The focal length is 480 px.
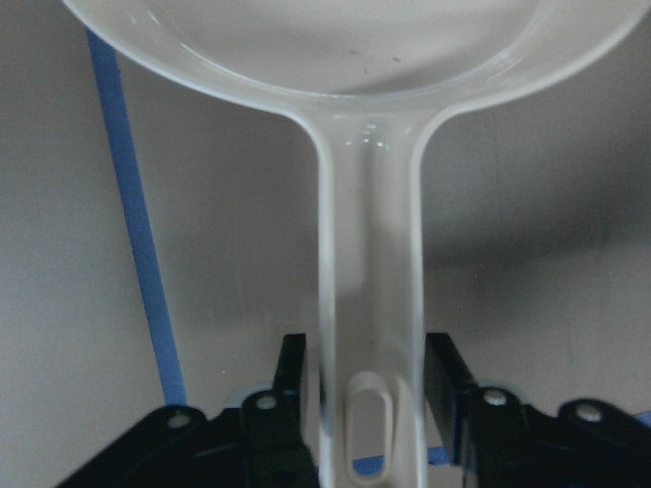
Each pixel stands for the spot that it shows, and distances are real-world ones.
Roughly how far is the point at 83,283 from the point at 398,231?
0.473ft

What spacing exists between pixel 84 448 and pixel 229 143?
0.16 m

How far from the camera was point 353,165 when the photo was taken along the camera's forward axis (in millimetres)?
160

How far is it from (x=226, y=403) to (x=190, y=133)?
0.12 metres

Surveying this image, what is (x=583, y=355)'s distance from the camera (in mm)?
230

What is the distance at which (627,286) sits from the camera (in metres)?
0.23

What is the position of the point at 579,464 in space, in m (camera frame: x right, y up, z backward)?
(0.051, -0.046, -0.099)

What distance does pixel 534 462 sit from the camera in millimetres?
81

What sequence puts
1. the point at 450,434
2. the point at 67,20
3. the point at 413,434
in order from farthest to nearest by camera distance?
the point at 67,20
the point at 413,434
the point at 450,434

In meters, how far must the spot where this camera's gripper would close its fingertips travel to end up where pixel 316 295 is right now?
0.06

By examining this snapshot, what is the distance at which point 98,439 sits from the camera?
0.22 metres

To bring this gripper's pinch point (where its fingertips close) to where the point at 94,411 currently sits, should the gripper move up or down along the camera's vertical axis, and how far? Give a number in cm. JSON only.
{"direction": "down", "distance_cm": 4.0}

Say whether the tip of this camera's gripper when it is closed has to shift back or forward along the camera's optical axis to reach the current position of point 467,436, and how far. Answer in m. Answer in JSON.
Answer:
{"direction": "back", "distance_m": 0.051}

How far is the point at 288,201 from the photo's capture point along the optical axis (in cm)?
20.9

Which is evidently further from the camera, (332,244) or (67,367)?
(67,367)

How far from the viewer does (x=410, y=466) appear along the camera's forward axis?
0.15m

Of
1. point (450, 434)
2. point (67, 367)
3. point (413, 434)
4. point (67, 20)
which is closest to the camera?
point (450, 434)

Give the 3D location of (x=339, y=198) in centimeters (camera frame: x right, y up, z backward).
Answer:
(0.2, 1.5, -15.8)

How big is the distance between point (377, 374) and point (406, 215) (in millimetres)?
54

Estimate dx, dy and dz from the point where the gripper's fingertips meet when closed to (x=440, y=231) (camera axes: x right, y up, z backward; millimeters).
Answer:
(37, 44, -57)

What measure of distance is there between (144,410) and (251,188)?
0.379 ft

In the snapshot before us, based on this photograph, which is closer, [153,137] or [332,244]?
[332,244]

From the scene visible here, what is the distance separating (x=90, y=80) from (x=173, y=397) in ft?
0.47

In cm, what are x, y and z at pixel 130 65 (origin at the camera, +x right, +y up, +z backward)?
(-8.4, 7.3, -19.6)

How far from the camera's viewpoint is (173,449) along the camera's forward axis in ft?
0.31

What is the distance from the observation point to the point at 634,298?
0.744ft

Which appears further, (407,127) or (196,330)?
(196,330)
